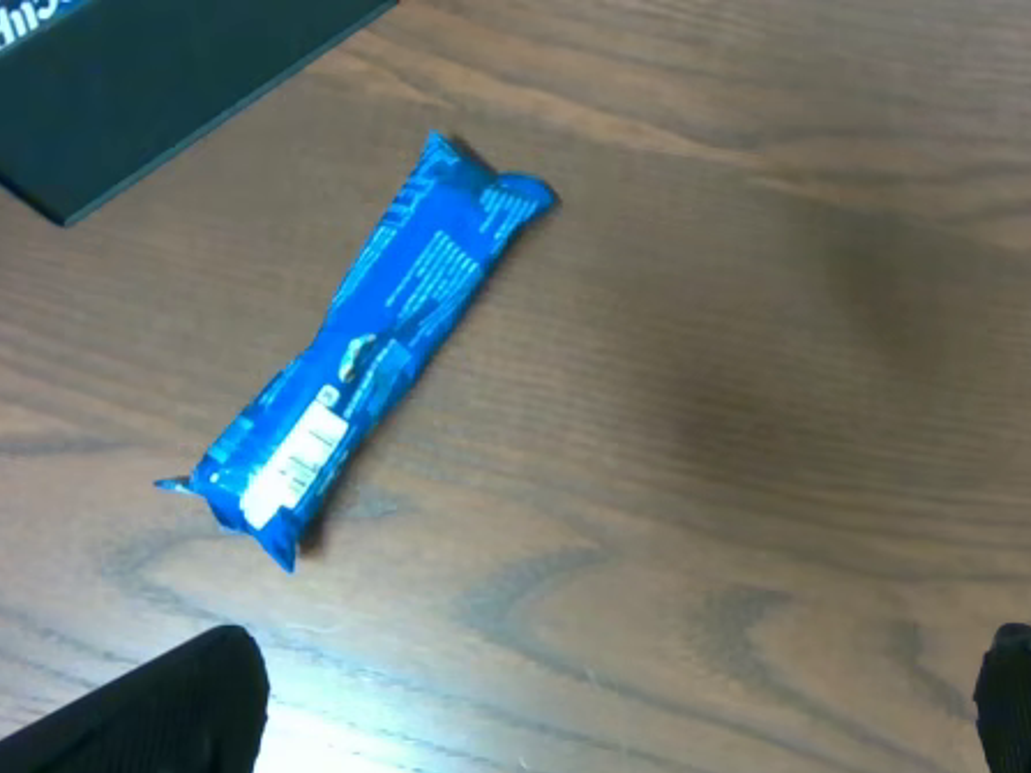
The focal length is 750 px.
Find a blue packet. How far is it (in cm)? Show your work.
Pixel: (261, 476)
Edge pixels: (224, 528), (482, 165)
Apparent span = √((482 - 224)² + (528 - 165)²) = 445 px
Physical span ≈ 16.8 cm
Depth = focal length × physical span / apparent span = 750 × 16.8 / 445 = 28.3 cm
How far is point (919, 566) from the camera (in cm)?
31.6
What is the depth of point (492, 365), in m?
0.318
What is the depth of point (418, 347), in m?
0.296
